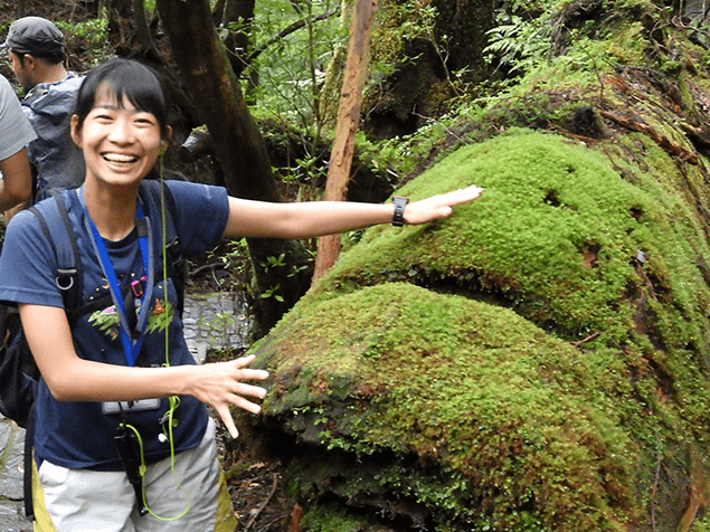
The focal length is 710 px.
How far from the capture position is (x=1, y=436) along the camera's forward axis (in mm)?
5872

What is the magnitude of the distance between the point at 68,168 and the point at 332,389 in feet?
8.32

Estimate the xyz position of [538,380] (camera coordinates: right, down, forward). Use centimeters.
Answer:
(60, 37, 233)

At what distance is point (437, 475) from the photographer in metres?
2.15

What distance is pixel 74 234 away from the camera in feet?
7.49

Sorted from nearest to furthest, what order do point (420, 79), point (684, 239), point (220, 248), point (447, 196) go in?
point (447, 196) < point (684, 239) < point (420, 79) < point (220, 248)

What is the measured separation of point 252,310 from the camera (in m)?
5.82

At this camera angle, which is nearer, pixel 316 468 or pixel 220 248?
pixel 316 468

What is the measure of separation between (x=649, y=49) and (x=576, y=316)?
4728 mm

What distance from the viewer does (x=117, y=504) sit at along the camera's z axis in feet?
8.03

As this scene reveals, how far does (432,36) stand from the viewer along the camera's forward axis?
28.6 ft

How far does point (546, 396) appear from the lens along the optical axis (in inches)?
88.5

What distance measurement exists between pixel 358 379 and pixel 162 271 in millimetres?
778

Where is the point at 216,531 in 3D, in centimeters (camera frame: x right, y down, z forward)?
(-54, 104, 277)

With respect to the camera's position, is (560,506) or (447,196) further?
(447,196)

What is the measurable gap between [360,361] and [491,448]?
1.63 feet

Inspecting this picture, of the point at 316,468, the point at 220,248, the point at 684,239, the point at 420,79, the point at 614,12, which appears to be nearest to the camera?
the point at 316,468

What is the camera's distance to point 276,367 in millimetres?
2526

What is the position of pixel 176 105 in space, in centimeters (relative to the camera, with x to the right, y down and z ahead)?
(-305, -274, 1209)

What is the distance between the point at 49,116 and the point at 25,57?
0.47 m

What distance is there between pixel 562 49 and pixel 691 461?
16.3ft

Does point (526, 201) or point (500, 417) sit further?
point (526, 201)

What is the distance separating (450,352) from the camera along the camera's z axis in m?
2.37
